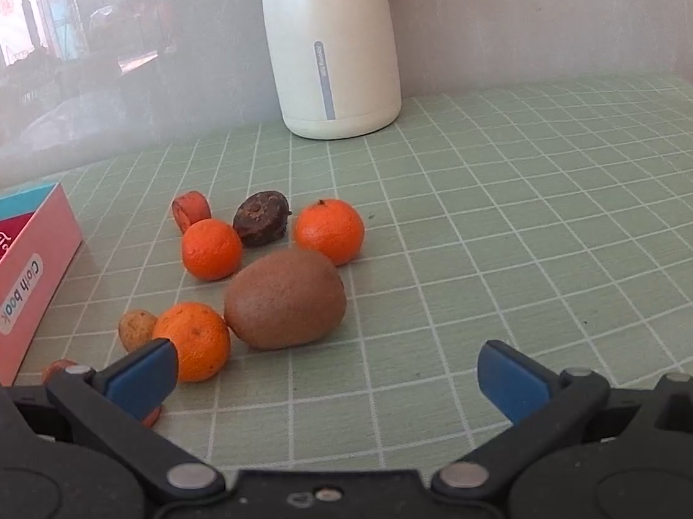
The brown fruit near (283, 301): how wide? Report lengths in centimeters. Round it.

about 6 cm

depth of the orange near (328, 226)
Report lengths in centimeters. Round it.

about 26 cm

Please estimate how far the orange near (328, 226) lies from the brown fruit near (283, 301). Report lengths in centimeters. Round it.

about 7 cm

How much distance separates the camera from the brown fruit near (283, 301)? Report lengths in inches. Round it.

about 8 in

